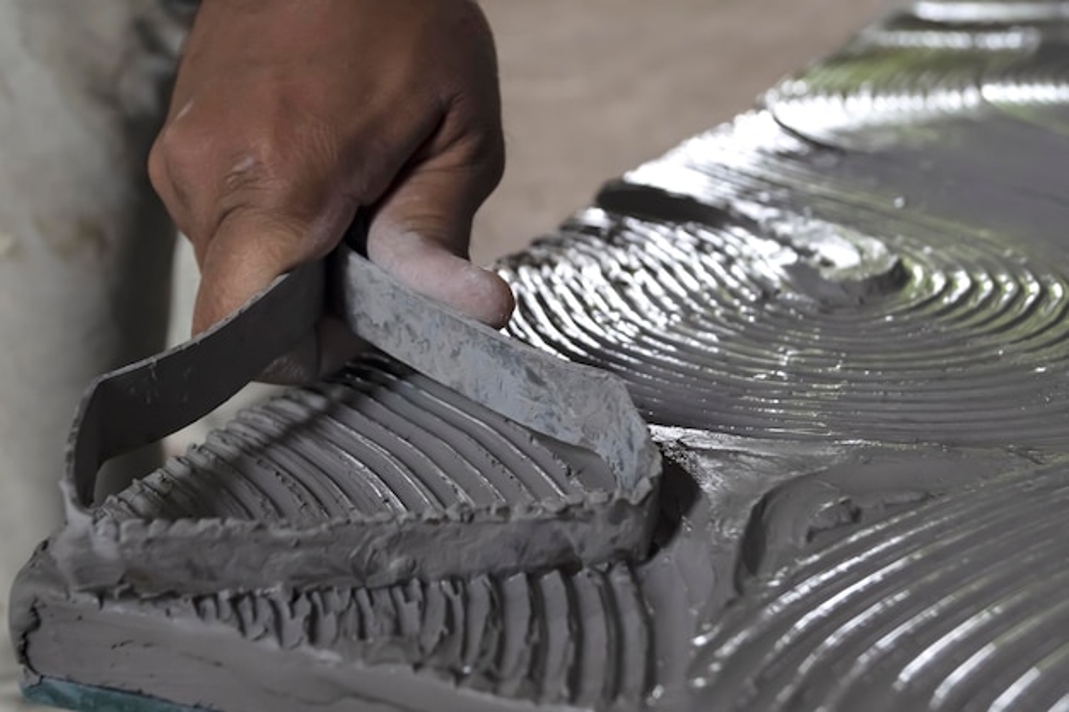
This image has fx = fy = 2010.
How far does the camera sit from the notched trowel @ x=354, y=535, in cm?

46.7

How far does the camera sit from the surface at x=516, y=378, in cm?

52.7

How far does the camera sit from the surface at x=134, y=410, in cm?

51.1

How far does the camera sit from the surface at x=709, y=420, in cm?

55.3

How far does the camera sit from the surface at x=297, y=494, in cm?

50.9

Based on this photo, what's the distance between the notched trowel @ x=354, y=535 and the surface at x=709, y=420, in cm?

12.6

